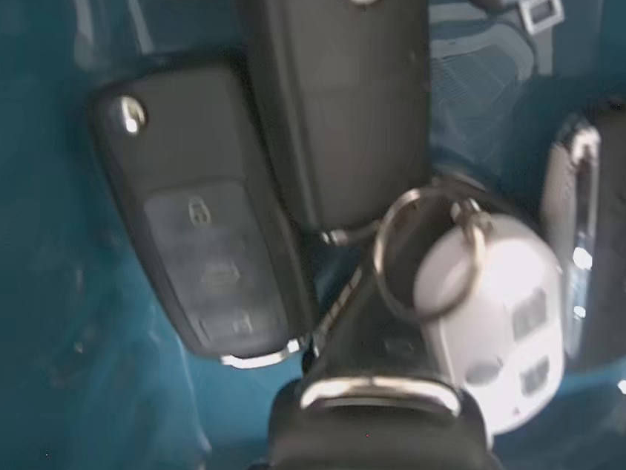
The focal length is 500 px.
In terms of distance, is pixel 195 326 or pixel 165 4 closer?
pixel 165 4

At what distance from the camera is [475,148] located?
0.104 m

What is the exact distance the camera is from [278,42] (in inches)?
2.96

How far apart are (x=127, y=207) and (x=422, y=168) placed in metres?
0.058

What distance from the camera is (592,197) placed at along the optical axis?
0.318 feet

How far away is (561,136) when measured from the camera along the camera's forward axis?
100mm

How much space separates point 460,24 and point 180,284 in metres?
0.076

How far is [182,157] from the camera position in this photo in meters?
0.098

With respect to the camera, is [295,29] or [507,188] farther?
[507,188]

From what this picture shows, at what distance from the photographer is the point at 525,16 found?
0.090 m

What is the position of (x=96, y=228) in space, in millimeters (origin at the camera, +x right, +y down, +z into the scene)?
(-44, -2, 111)

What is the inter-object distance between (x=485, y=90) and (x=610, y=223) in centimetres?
3.8

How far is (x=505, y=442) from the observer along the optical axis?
148 millimetres

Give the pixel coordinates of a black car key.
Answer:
[371,463]

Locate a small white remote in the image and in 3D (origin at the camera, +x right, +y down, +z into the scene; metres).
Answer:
[493, 318], at (0.037, 0.016, 0.098)

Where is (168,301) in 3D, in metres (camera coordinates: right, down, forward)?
(-0.030, 0.013, 0.112)

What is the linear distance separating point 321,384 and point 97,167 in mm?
65

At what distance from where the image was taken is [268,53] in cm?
7.7

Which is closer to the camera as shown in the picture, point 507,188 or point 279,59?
point 279,59
